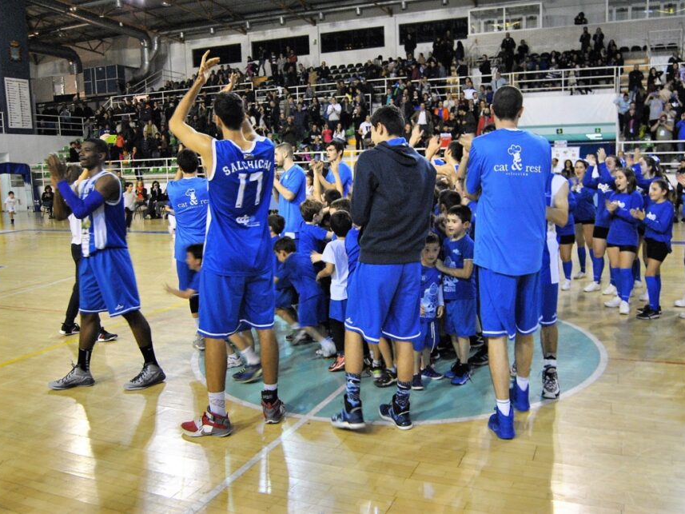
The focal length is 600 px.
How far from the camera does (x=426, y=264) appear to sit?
471cm

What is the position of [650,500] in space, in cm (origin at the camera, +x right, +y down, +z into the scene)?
(155, 123, 302)

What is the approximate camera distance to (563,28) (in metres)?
24.1

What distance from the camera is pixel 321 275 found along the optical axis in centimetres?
514

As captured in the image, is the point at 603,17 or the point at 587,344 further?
the point at 603,17

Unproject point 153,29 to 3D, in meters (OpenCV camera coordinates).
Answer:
(-10.01, -11.99, 31.87)

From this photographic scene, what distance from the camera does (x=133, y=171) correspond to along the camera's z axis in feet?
82.2

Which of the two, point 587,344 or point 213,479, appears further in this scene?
point 587,344

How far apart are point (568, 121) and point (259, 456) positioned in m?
18.6

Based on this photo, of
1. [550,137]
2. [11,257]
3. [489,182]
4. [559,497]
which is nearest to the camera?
[559,497]

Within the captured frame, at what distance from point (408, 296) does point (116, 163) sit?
2488 cm

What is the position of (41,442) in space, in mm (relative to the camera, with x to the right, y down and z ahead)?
(-1987, 1223, 3984)

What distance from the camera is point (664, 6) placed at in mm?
23081

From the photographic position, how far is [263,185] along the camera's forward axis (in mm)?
3889

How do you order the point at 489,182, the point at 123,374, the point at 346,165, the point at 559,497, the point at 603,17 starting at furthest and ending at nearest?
the point at 603,17 > the point at 346,165 > the point at 123,374 > the point at 489,182 > the point at 559,497

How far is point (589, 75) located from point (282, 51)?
51.6ft

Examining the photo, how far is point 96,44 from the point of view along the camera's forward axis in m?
35.5

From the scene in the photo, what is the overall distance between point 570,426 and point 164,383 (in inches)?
125

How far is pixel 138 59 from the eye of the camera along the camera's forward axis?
1348 inches

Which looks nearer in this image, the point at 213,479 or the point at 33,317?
the point at 213,479

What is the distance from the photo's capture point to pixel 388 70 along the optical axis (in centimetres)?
2509

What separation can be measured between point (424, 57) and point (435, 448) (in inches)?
1008

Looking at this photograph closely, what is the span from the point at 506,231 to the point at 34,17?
32456 mm
